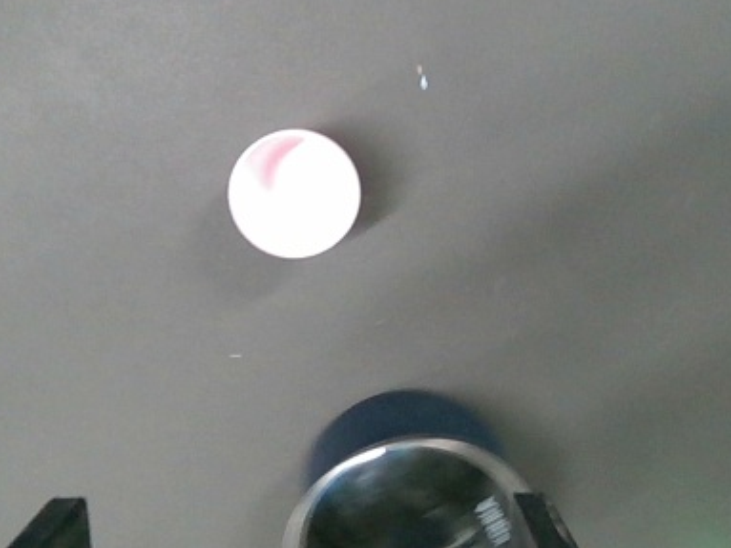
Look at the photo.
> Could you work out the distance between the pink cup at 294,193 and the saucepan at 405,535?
25.9 centimetres or so.
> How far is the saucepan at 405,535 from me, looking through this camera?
That's 53.0 centimetres.
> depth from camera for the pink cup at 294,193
Its depth is about 45.2 centimetres.
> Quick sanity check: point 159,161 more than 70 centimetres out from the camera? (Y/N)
N
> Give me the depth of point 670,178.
Depth: 52.7 centimetres.
